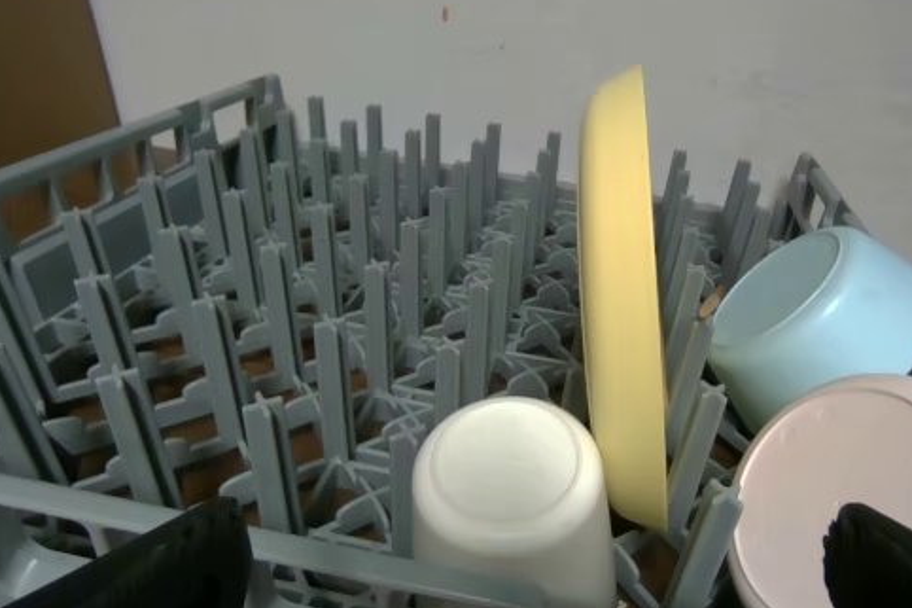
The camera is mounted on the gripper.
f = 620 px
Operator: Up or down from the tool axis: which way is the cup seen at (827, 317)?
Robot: down
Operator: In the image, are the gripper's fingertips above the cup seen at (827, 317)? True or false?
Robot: false
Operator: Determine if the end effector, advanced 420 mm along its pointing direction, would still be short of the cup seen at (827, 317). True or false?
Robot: false
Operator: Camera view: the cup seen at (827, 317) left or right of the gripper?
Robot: right
